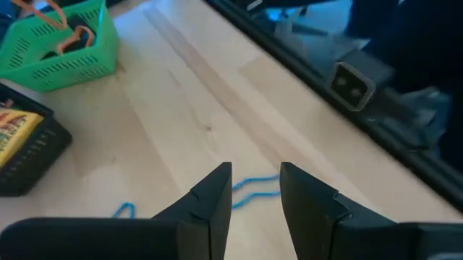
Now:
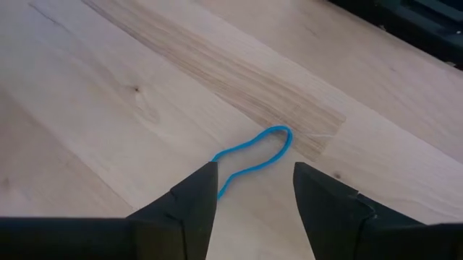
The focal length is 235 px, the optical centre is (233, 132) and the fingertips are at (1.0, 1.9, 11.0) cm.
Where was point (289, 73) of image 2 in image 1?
[302, 145]
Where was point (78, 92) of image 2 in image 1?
[175, 121]
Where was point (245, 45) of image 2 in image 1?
[281, 123]
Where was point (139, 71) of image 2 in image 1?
[214, 119]
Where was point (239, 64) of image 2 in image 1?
[274, 133]
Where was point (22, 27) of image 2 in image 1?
[159, 80]
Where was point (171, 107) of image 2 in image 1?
[227, 145]
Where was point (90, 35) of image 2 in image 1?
[193, 93]
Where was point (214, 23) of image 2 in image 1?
[266, 107]
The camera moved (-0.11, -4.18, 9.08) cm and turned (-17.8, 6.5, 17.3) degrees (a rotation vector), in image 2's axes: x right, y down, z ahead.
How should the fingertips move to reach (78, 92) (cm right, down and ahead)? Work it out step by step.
In image 1: (175, 121)
Lens distortion: small
Without the rotation = (175, 121) rotated by (17.8, -6.5, -17.3) degrees = (130, 68)
Shift in x = 130 − 78 = 52 px
Pixels from centre = 130 − 233 = -103 px
Depth = (focal length × move right − pixels from centre × move ahead) ÷ shift = (235 × (-0.11) − (-103) × 9.08) ÷ 52 = (-25.85 − (-935.24)) ÷ 52 = 909.39 ÷ 52 = 17.5 cm
Right of the camera ≈ -11.7 cm
Down from the camera ≈ -3.0 cm
From the fingertips = (right, down, depth) − fingertips = (-11.7, -3.0, 17.5) − (1.0, 1.9, 11.0) = (-12.7, -4.9, 6.5) cm
Between the fingers? no
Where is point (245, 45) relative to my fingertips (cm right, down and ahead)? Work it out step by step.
In image 1: (281, 123)
Lens distortion: small
Without the rotation = (281, 123) rotated by (17.8, -6.5, -17.3) degrees = (240, 37)
Shift in y = 37 − 45 = -8 px, too small to triangulate
Estimated depth ≈ 16.0 cm
Right of the camera = (x − centre x) × depth ÷ focal length = (245 − 233) × 16.0 ÷ 235 = 0.8 cm
Down from the camera = (y − centre y) × depth ÷ focal length = (45 − 132) × 16.0 ÷ 235 = -5.9 cm
From the fingertips = (right, down, depth) − fingertips = (0.8, -5.9, 16.0) − (1.0, 1.9, 11.0) = (-0.2, -7.8, 5.0) cm
Between the fingers? no
